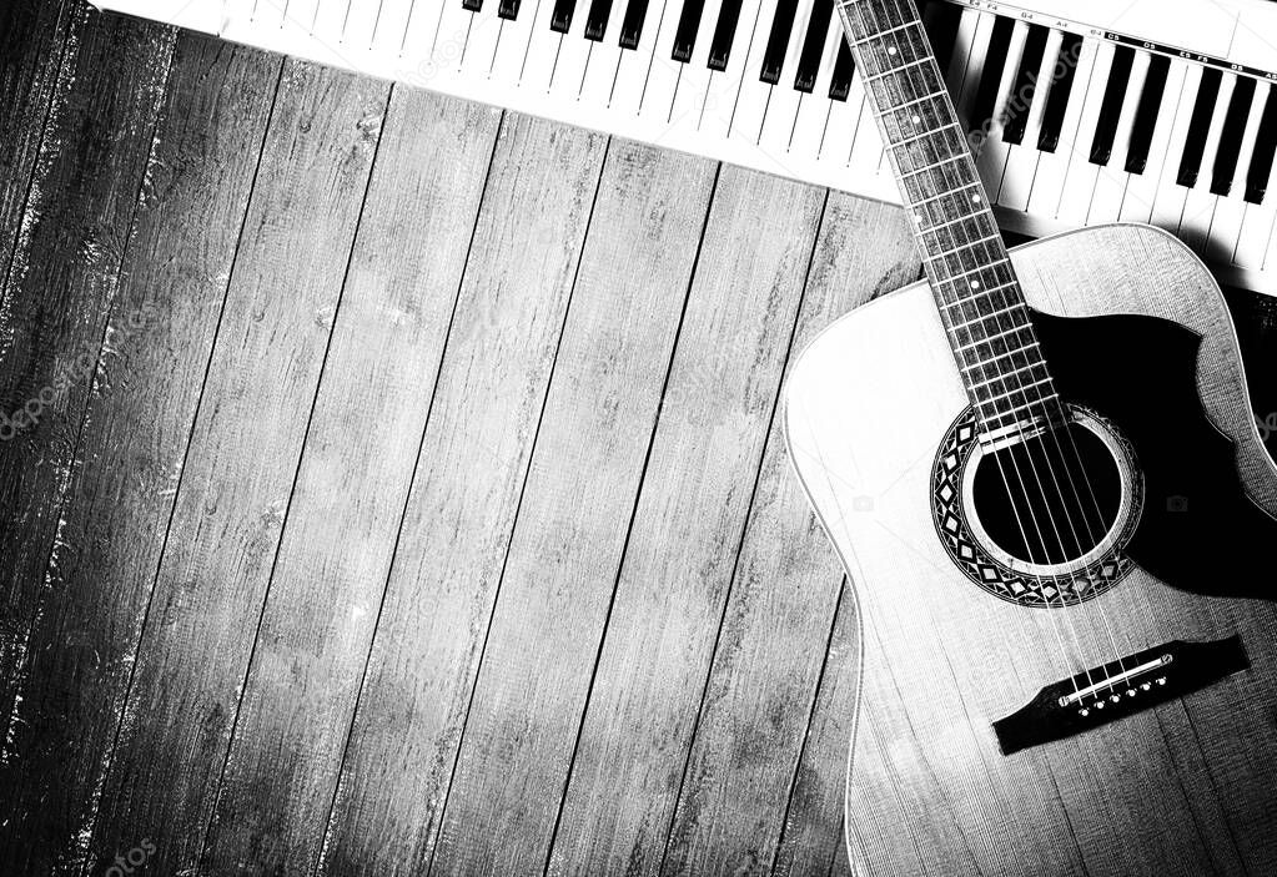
How far does the white key @ (1067,137) lie from the point of view of this shot?
1. 10.1 cm
2. 38.0 cm
3. 73.8 cm
4. 19.6 cm
=> 3.
How much distance separates the camera from the sound hole?
1. 157.8 cm
2. 69.6 cm
3. 104.8 cm
=> 2.
What's the distance from my viewpoint to the fret wire @ (1024,406)?
1. 69.1 cm
2. 37.1 cm
=> 1.
